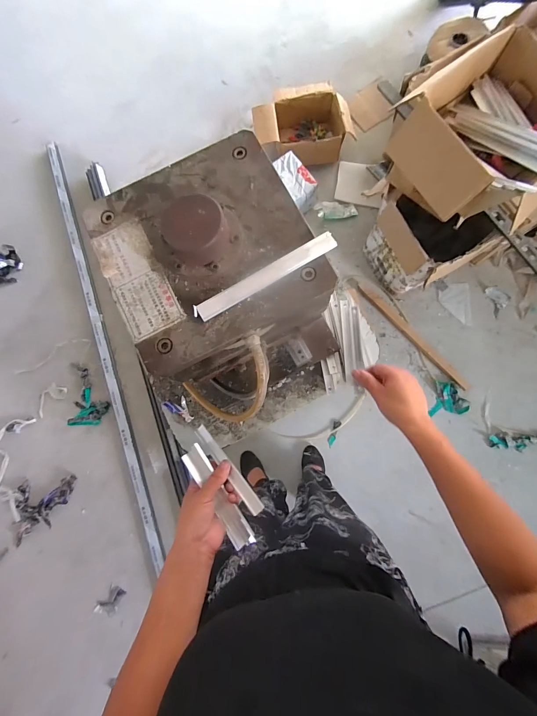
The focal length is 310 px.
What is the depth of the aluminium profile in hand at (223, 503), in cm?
48.9
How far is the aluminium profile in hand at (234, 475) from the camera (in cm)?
48.7
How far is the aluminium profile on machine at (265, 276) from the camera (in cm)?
33.3
